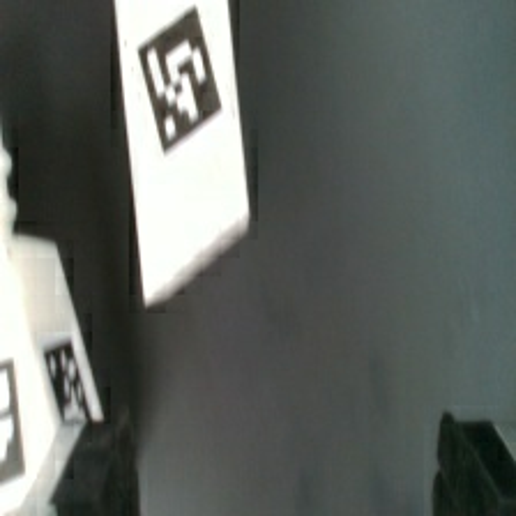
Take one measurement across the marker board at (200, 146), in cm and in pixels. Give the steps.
Actual size ≈ 3.4 cm
Opposite edges: (131, 153), (241, 142)
Size in pixels = √((241 - 131)² + (153 - 142)²) = 111 px
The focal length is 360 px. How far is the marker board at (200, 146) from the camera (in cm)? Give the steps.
Depth = focal length × actual size / size in pixels = 360 × 3.4 / 111 = 11.0 cm
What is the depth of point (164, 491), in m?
0.14
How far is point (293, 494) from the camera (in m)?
0.15
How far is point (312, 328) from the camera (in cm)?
15.0
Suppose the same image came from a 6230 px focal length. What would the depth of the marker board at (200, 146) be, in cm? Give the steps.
Depth = focal length × actual size / size in pixels = 6230 × 3.4 / 111 = 190.8 cm
